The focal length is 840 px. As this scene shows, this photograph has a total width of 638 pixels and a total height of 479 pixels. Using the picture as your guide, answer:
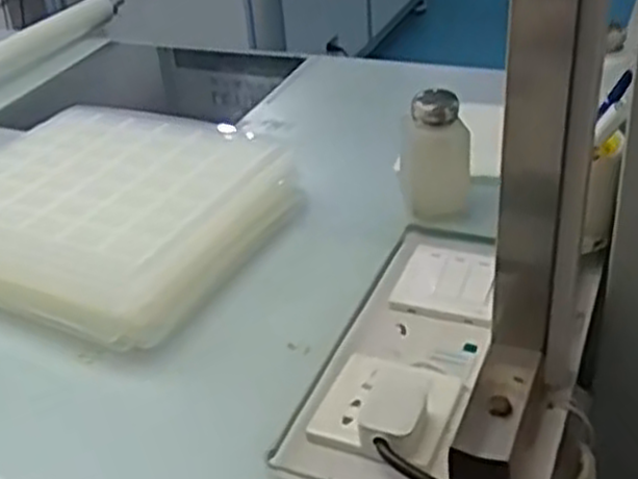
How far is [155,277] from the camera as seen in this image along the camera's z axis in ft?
2.051

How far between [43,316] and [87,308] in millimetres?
47

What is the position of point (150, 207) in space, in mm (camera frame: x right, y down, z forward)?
(-144, -27, 710)

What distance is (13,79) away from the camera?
48.23 inches

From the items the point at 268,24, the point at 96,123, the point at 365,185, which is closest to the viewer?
the point at 96,123

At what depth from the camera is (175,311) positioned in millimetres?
642

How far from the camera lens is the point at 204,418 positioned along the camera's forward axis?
2.096 ft

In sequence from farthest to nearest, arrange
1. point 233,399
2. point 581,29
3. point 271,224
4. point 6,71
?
point 6,71 → point 271,224 → point 233,399 → point 581,29

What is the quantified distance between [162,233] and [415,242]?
22.5 centimetres

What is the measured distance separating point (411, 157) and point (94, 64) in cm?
76.1

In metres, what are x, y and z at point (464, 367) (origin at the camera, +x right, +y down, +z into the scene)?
(0.108, 0.095, 0.623)

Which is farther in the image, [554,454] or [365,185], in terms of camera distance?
[365,185]

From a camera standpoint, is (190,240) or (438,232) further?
(438,232)

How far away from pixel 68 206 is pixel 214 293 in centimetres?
15.7

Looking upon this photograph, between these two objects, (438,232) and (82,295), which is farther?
(438,232)

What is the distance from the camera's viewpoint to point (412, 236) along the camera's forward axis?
0.758 meters

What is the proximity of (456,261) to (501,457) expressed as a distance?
252 millimetres

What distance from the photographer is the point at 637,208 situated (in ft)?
2.100

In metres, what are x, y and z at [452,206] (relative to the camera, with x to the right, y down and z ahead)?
(0.122, -0.030, 0.768)

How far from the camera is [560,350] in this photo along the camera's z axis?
583 mm

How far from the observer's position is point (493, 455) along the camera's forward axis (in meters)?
0.497

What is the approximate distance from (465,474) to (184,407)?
0.230m

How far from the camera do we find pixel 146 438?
63.6 centimetres
